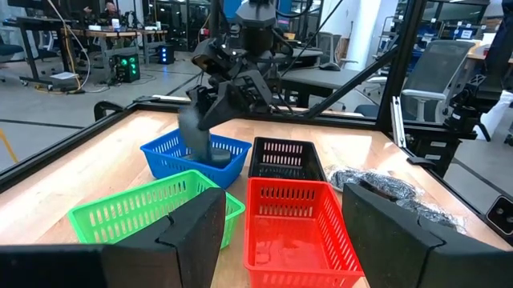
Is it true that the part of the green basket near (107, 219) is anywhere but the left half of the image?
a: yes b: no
b: no

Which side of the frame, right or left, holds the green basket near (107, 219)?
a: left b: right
a: left

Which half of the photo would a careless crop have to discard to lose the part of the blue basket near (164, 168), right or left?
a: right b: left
b: left

